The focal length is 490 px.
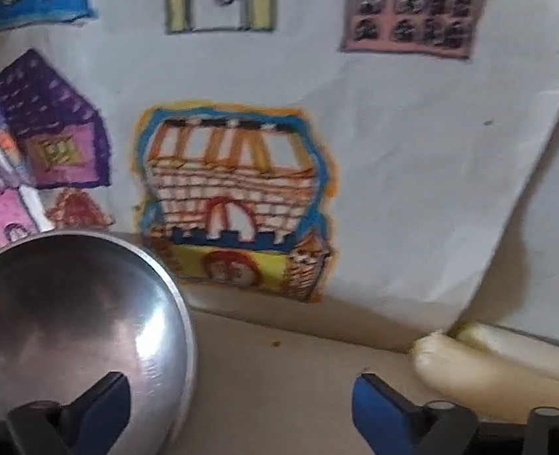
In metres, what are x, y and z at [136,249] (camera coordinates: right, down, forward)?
(-0.058, 0.009, 0.192)

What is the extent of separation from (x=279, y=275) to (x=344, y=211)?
46 mm

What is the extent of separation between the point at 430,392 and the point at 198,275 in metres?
0.118

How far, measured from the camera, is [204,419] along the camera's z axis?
0.201 metres

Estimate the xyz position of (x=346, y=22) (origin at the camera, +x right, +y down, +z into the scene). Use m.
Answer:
(0.019, -0.055, 0.122)

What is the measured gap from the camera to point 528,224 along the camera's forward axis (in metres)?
0.159

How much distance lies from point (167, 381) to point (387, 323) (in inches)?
3.81

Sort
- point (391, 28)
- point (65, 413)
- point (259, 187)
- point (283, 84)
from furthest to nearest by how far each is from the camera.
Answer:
point (259, 187), point (283, 84), point (391, 28), point (65, 413)

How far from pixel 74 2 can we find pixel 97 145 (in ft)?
0.200

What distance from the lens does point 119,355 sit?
187 millimetres

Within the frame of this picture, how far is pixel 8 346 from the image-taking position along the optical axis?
0.609ft

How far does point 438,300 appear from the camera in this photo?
19.1 centimetres

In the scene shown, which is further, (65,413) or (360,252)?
(360,252)

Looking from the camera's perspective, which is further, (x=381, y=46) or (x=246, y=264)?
(x=246, y=264)

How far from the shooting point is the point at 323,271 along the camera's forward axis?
19.7 cm

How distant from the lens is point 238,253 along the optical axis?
7.92 inches

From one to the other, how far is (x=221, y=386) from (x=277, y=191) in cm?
9.6

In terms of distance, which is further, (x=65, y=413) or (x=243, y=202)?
(x=243, y=202)

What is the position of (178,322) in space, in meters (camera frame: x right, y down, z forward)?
(-0.037, 0.035, 0.174)

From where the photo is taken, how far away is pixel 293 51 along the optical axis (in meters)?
0.133

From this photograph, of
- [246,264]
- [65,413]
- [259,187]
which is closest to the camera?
[65,413]

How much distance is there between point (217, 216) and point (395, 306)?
0.082 m

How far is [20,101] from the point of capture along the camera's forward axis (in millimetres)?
164
